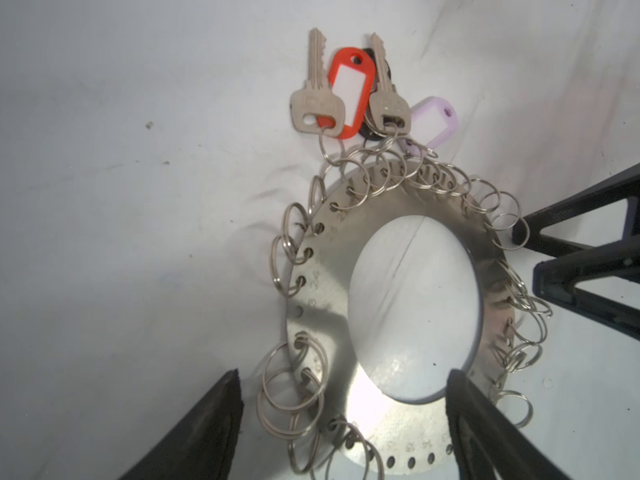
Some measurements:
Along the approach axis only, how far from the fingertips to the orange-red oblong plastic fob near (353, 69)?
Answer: About 9.6 centimeters.
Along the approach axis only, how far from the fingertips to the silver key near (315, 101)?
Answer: About 8.0 centimeters.
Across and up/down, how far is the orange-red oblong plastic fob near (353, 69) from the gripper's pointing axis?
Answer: 0.6 centimeters to the right; 9.6 centimeters up.
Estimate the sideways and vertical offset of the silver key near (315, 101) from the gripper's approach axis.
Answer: 1.2 centimeters to the left; 8.3 centimeters up.
